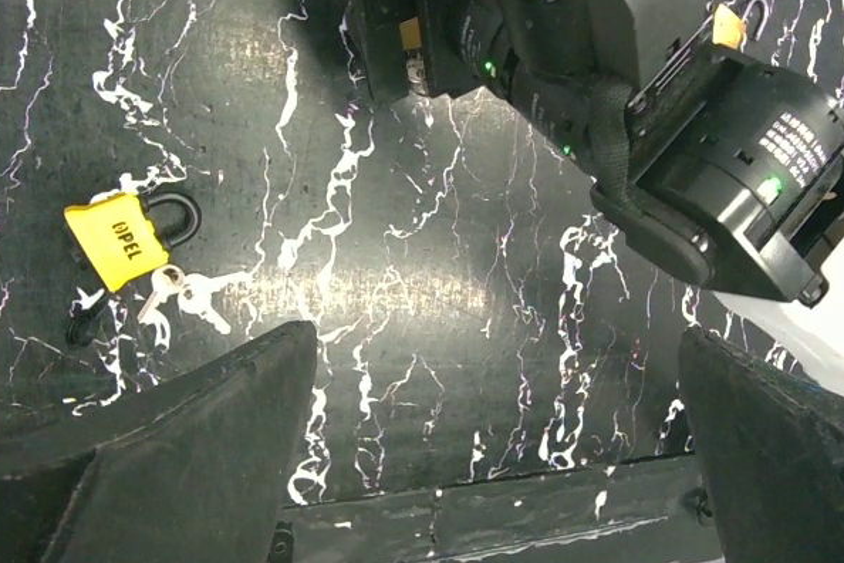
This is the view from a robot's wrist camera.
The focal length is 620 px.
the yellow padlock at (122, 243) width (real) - 6.2 centimeters
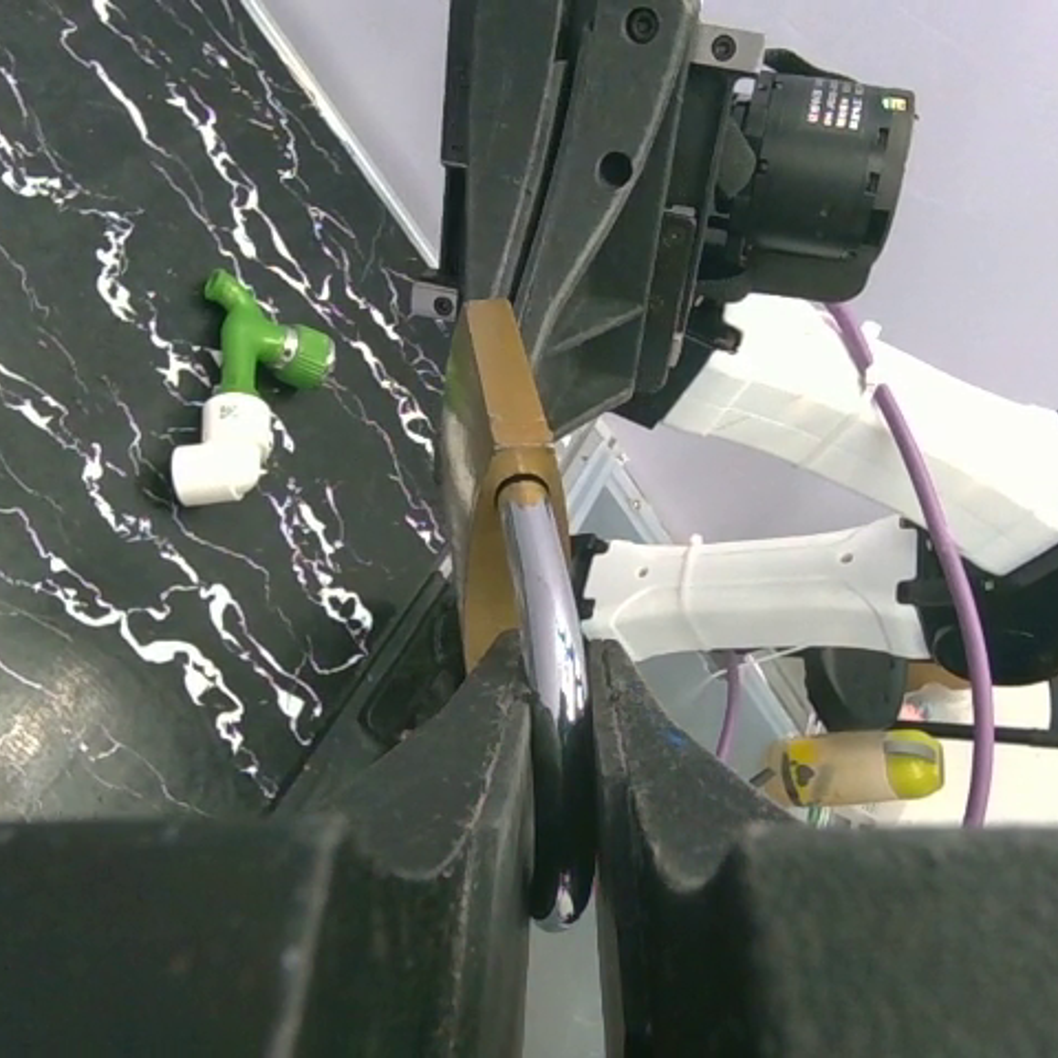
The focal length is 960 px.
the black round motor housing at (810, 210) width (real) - 4.7 centimeters
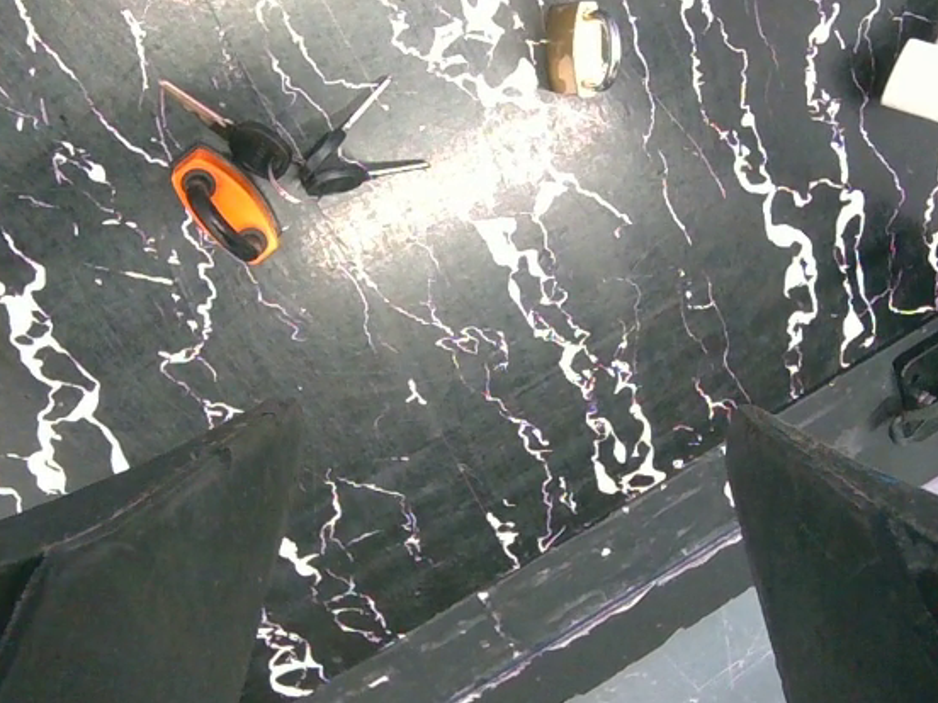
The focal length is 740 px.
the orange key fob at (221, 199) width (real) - 2.4 centimeters
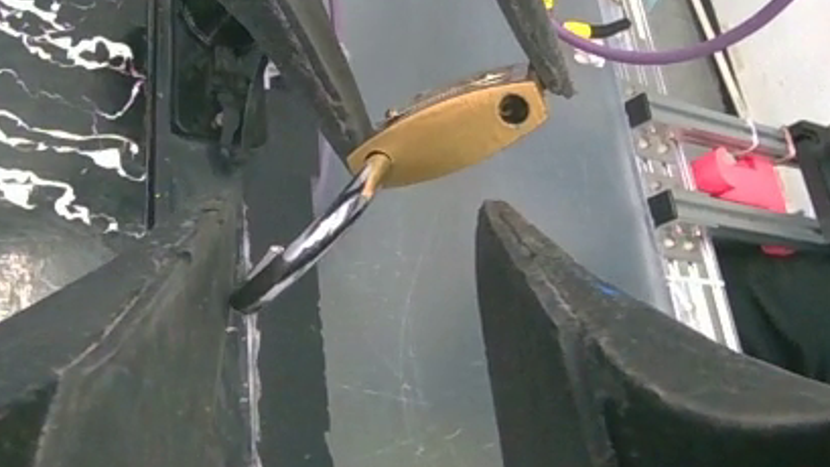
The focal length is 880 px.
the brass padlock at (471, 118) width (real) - 1.5 centimeters
